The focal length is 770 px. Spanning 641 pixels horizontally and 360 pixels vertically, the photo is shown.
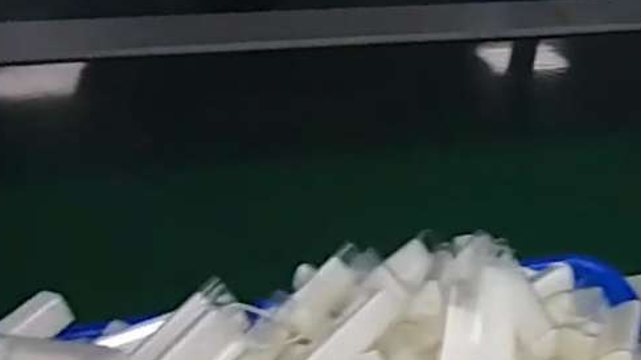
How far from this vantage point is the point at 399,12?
1235 mm

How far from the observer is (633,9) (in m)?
1.20

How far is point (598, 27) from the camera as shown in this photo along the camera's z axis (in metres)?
1.19

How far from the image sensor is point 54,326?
1.336ft

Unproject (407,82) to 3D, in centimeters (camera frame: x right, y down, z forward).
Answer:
(14.9, -16.4, 129.1)

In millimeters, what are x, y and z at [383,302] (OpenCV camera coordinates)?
(32, 59, 376)

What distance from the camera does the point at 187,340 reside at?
36.2 centimetres

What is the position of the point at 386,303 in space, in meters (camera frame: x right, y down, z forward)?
(0.033, 0.060, 0.377)

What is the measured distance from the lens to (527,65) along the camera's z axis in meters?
1.45

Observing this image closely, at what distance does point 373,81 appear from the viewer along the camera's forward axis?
1.27 m

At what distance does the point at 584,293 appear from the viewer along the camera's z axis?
42.8 centimetres

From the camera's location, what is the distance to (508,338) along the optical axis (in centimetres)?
35.6
